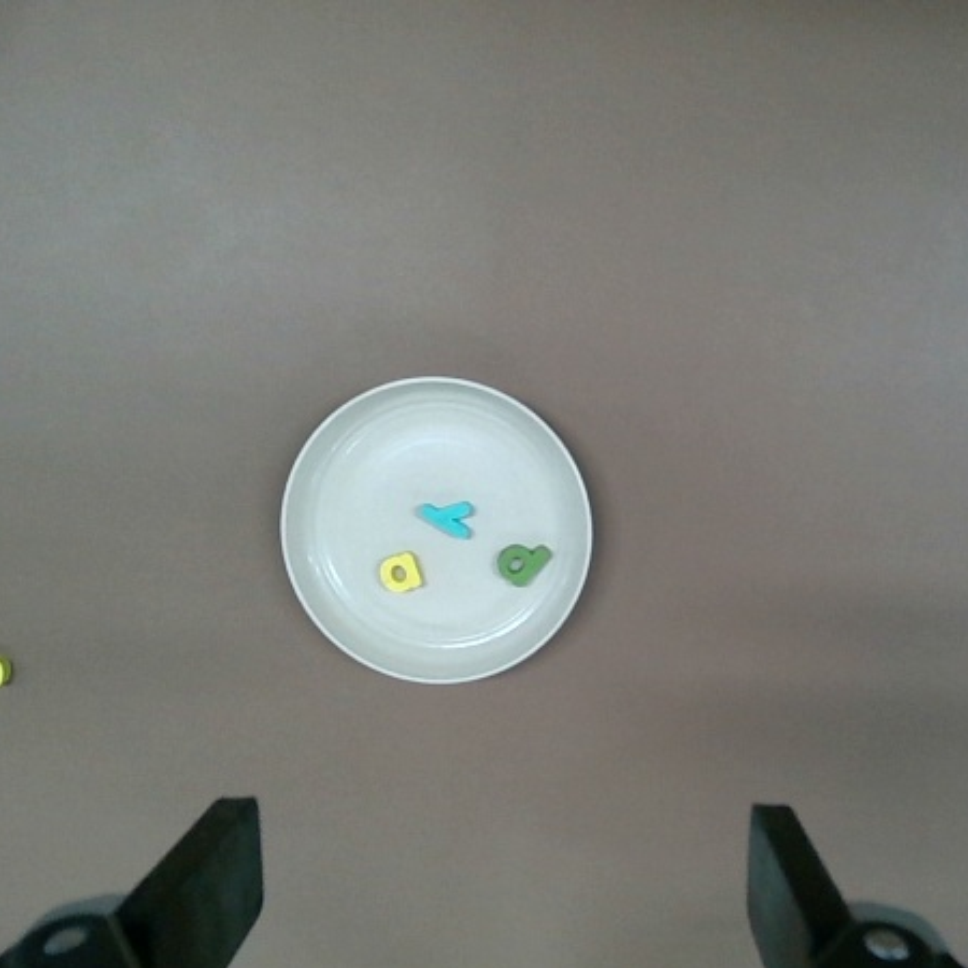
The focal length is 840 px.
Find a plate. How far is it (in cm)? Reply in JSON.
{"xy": [435, 521], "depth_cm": 54.8}
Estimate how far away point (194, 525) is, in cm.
55.6
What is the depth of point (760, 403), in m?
0.542
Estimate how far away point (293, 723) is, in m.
0.580
